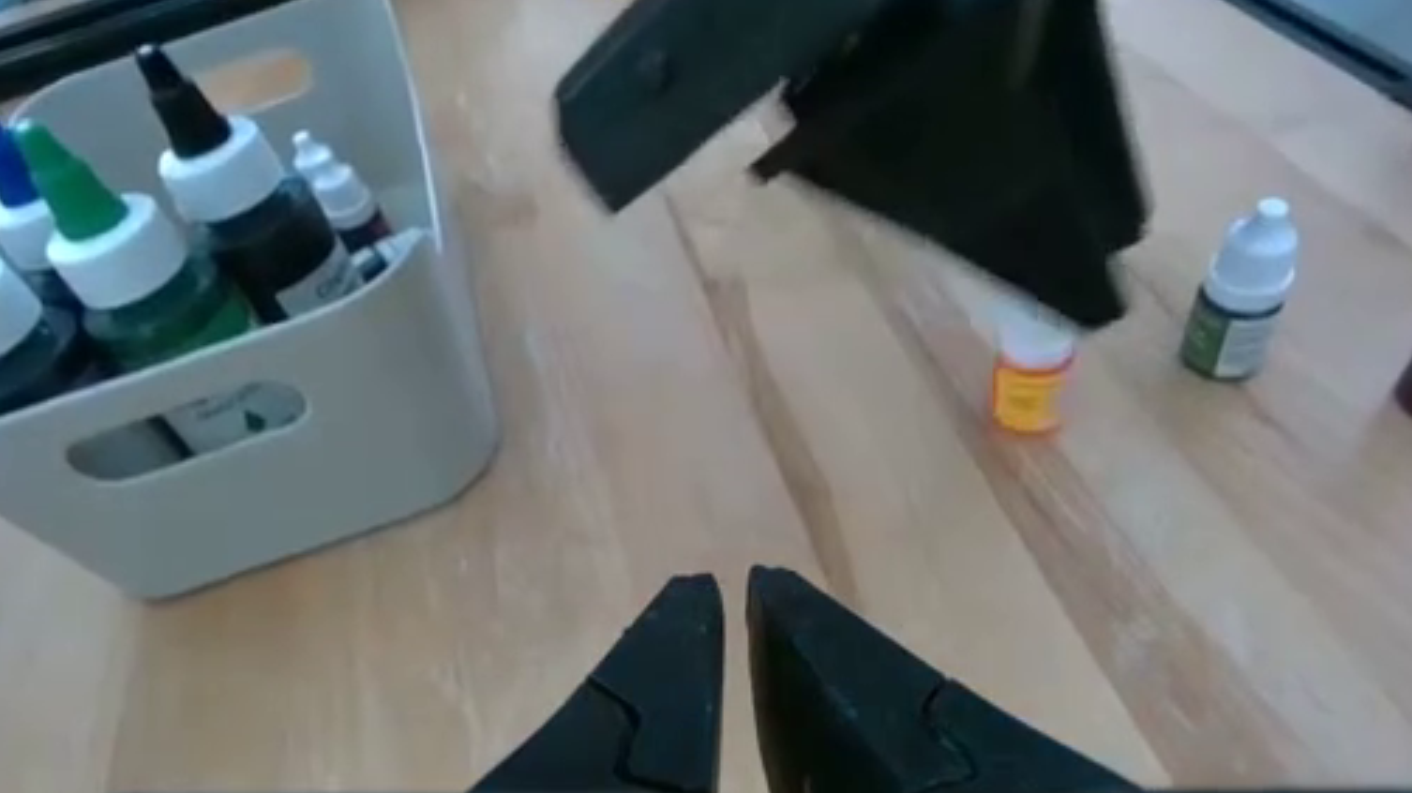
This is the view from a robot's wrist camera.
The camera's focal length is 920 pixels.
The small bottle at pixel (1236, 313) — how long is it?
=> Taking its longest dimension, the small bottle at pixel (1236, 313) measures about 0.048 m.
